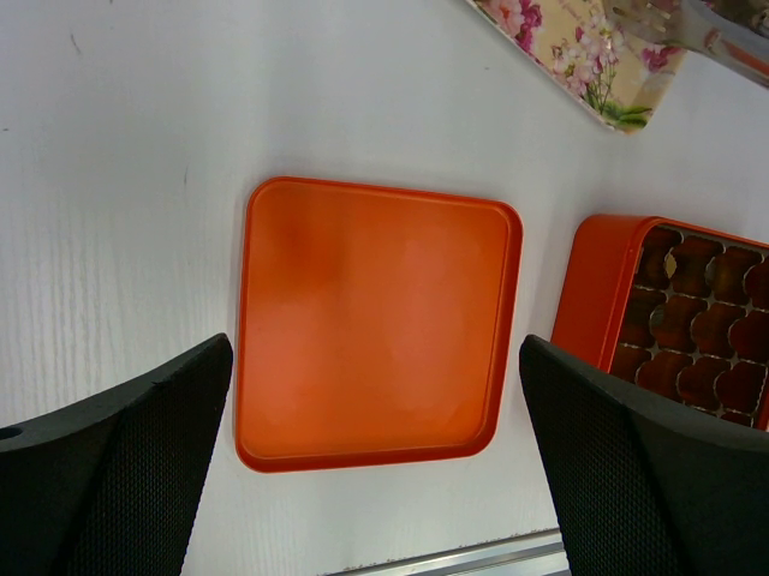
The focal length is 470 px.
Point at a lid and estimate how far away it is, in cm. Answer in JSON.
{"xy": [377, 293], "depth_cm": 31.0}
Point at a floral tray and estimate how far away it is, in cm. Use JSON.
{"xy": [618, 75], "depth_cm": 33.8}
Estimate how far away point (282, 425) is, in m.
0.30
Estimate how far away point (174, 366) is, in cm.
11.6
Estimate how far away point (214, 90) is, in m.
0.26
